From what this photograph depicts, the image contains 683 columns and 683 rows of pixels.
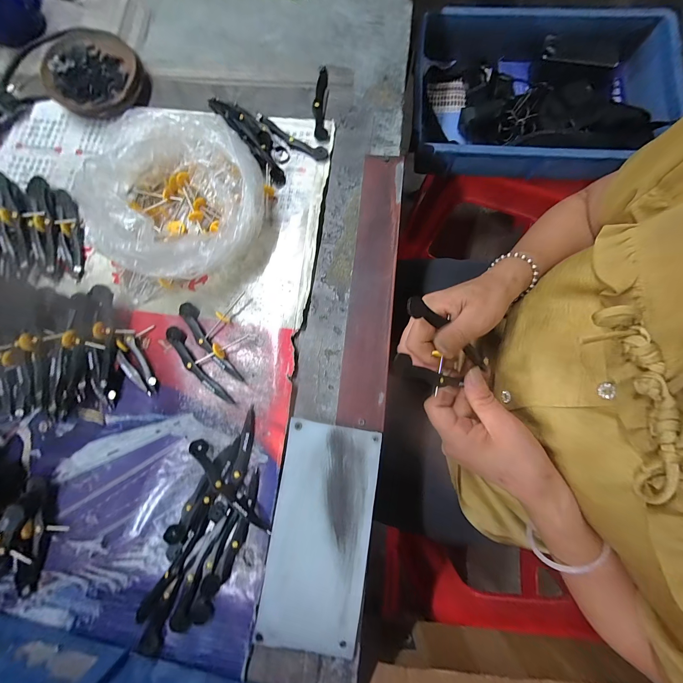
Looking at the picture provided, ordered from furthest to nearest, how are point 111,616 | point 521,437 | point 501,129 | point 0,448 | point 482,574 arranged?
point 482,574
point 501,129
point 0,448
point 111,616
point 521,437

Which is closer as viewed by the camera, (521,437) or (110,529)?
(521,437)

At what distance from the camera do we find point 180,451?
301 millimetres

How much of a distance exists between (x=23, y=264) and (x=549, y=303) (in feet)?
1.847

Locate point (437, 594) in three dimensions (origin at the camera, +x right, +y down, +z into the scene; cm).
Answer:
(15.5, 40.8, 46.5)

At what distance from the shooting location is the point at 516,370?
285 mm

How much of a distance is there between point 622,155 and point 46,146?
821 mm

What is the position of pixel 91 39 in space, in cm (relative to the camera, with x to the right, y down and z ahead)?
(-32.0, -38.5, 36.8)

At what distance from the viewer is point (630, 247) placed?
0.675 feet

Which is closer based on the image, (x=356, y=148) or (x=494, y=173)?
(x=356, y=148)

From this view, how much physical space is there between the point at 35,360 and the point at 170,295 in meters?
0.141

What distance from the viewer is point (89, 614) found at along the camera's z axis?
0.280m

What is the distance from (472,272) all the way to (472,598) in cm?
52.1

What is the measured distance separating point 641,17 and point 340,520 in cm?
91.0

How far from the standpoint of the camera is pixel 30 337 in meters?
0.293

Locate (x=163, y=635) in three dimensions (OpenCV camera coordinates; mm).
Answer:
(-169, 280, 274)

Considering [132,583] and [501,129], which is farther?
[501,129]

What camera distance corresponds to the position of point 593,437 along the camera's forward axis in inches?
8.61

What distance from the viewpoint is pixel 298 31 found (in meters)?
0.394

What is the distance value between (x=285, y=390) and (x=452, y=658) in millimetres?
368

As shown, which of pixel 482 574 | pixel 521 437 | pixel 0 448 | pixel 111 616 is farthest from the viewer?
pixel 482 574

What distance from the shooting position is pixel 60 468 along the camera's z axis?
0.304 meters

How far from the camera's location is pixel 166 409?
314mm
